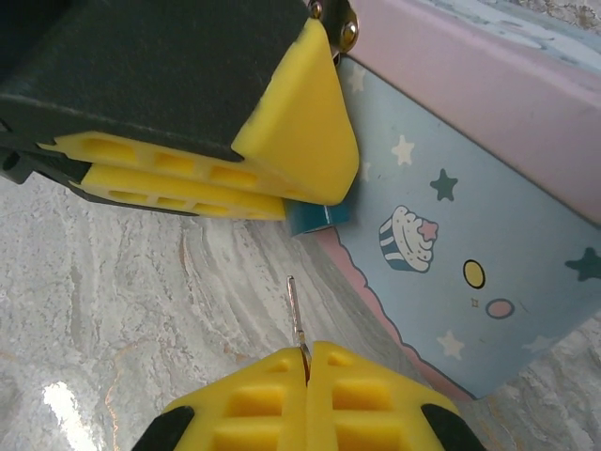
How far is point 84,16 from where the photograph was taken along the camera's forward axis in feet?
0.183

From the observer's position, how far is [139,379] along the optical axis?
0.544 feet

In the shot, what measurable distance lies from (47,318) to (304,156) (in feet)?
0.573

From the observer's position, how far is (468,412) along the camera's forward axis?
0.155 meters

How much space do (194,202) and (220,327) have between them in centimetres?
9.0

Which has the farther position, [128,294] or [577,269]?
[128,294]

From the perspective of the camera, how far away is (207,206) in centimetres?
11.6

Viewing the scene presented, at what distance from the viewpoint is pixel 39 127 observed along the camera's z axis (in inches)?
2.40

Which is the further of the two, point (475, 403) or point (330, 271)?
point (330, 271)

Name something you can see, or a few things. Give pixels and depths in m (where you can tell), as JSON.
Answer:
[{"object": "padlock", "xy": [319, 216], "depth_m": 0.098}, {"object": "tin", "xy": [470, 236], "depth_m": 0.079}, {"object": "key", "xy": [296, 311]}]

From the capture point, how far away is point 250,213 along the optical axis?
11.4cm

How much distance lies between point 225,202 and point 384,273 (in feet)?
0.159

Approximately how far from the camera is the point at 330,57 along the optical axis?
78 millimetres

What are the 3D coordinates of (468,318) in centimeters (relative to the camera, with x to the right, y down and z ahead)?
(3.8, 2.1, 8.4)

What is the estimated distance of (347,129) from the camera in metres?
0.088

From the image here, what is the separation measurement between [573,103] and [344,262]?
69 mm

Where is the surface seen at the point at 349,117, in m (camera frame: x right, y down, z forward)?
(0.013, -0.029, 0.097)

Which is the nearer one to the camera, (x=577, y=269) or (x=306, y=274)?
(x=577, y=269)
